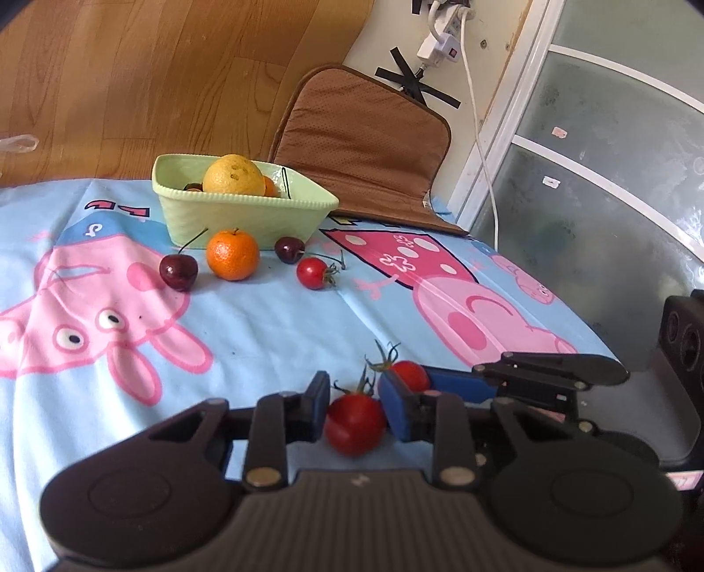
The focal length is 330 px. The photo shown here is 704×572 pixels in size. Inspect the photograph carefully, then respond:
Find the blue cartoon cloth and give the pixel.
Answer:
(263, 330)

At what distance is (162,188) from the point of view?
0.202 m

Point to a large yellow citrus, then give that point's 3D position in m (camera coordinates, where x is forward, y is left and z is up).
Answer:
[232,174], at (0.281, 0.122, 0.123)

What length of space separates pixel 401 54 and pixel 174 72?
399 mm

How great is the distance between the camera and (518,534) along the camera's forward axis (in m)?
0.041

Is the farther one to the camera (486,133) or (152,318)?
(486,133)

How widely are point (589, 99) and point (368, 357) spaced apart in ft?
2.405

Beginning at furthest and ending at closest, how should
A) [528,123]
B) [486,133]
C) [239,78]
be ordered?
[486,133], [528,123], [239,78]

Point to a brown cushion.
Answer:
(364, 145)

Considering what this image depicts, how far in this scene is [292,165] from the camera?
510 millimetres

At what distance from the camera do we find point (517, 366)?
0.607ft

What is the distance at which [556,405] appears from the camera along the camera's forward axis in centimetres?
15.7

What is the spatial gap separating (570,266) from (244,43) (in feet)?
2.385

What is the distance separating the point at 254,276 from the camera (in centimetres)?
24.7

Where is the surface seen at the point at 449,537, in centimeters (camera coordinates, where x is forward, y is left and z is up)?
(4.2, -1.5, -3.8)

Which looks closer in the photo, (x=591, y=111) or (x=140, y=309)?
(x=140, y=309)

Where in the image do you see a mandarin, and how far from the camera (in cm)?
[232,255], 21.7 cm

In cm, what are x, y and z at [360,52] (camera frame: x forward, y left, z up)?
(44.5, 0.1, 43.1)

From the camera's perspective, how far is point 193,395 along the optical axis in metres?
0.143

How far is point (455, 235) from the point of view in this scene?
0.582 metres

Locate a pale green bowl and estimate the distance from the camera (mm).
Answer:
(247, 203), 234 mm

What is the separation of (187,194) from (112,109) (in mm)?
315

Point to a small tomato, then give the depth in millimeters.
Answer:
(311, 273), 250 millimeters
